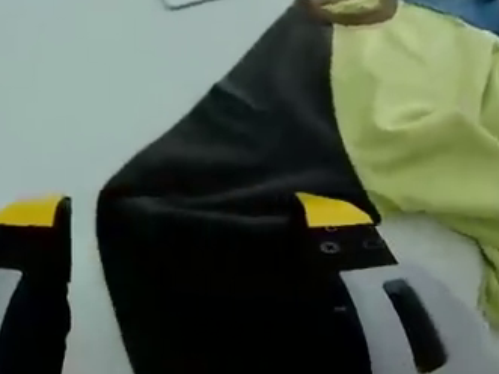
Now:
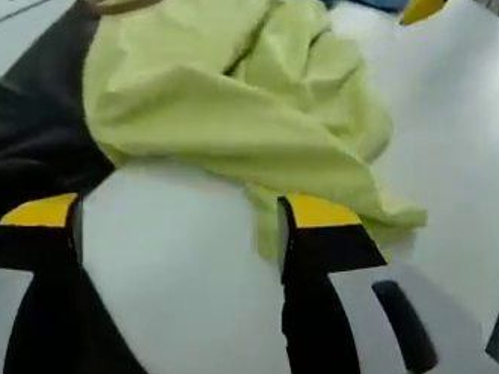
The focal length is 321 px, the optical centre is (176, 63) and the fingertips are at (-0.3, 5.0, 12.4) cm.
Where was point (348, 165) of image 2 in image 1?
out of view
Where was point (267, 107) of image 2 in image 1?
out of view
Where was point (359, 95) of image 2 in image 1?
out of view
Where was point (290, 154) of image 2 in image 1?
out of view
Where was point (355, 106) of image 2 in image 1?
out of view
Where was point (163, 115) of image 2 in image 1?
[435, 167]
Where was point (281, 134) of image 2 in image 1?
out of view
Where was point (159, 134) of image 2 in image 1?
[437, 192]
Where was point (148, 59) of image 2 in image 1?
[398, 90]
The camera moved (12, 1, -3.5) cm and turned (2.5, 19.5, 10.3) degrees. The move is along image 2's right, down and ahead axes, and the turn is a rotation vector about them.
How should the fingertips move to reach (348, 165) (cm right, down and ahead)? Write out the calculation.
Match in image 1: out of view, so can't triangulate
Depth: about 16.9 cm
Right of the camera: about 10.6 cm
Down from the camera: about 6.2 cm
Offset = (right, down, depth) - fingertips = (10.6, 6.2, 16.9) - (-0.3, 5.0, 12.4) = (10.9, 1.2, 4.5) cm
Between the fingers? no
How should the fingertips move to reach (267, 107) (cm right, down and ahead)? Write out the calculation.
Match in image 1: out of view, so can't triangulate
Depth: about 20.8 cm
Right of the camera: about 6.1 cm
Down from the camera: about 3.0 cm
Offset = (right, down, depth) - fingertips = (6.1, 3.0, 20.8) - (-0.3, 5.0, 12.4) = (6.4, -2.0, 8.4) cm
Between the fingers? no
